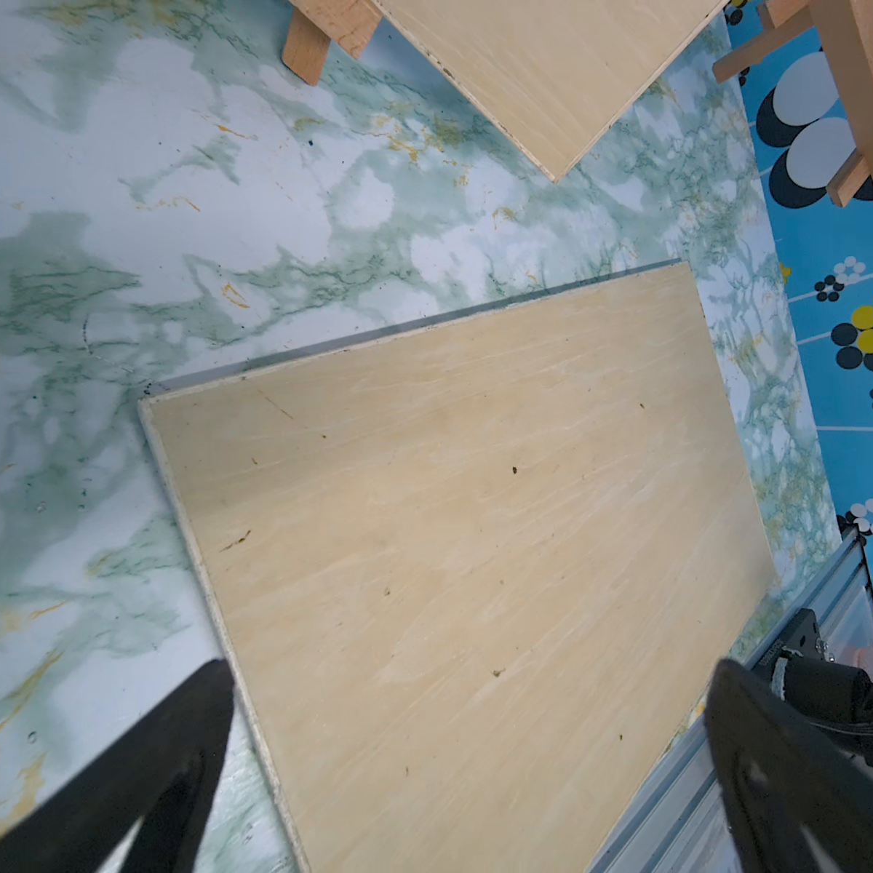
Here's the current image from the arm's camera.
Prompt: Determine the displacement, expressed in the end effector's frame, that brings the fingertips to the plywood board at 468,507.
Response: 0.2 inches right, 3.0 inches down, 6.0 inches forward

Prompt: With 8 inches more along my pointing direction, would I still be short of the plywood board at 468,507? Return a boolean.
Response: false

